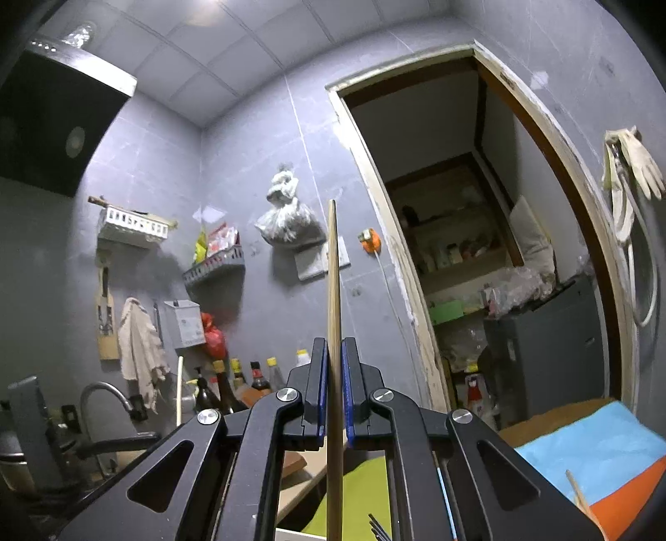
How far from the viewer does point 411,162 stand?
1.871 m

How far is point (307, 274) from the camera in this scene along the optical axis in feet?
2.572

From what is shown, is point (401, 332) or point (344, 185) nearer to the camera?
point (401, 332)

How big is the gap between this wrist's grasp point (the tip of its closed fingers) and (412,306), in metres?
0.584

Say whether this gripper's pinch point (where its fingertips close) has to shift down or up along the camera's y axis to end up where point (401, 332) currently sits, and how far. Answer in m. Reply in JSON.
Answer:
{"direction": "down", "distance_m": 0.111}

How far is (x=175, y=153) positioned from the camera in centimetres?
97.2

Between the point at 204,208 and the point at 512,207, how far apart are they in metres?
1.915

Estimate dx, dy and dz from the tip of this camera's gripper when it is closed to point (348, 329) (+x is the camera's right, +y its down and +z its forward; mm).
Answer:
(50, 112, 591)

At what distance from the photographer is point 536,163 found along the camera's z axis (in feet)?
2.912

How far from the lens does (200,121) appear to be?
1.153 metres

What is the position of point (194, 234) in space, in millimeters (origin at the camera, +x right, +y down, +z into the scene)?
(-596, -190, 997)

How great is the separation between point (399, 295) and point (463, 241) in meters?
1.424

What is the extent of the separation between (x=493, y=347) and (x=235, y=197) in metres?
1.473

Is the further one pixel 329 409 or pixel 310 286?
pixel 310 286

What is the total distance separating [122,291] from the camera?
24.26 inches

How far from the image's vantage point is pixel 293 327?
2.593 ft

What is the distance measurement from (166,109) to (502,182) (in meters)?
2.205

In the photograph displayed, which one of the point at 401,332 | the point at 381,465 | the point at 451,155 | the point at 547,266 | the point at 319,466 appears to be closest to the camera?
the point at 381,465

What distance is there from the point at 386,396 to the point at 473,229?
2.046m

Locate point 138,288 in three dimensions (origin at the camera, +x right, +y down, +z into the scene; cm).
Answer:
(-64.3, 3.5, 68.0)

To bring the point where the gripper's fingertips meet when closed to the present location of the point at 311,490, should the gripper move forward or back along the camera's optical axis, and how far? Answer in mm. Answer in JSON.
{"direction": "forward", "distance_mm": 258}

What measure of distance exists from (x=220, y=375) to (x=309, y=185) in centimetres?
66.8

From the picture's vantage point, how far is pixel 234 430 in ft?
0.208

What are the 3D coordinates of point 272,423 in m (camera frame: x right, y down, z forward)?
(-0.017, 0.042, 0.064)

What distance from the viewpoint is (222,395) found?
2.096 ft

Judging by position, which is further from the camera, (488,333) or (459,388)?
(459,388)

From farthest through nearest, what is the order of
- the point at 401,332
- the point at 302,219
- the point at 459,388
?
1. the point at 459,388
2. the point at 302,219
3. the point at 401,332
